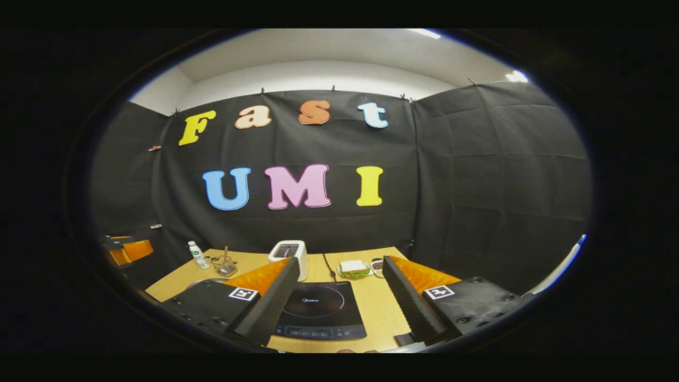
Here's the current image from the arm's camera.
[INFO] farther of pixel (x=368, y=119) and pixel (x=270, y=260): pixel (x=368, y=119)
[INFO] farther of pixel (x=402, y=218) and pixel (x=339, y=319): pixel (x=402, y=218)
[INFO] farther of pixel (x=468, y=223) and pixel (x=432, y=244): pixel (x=432, y=244)
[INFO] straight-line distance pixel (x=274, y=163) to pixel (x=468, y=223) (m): 1.192
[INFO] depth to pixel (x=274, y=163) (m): 0.862
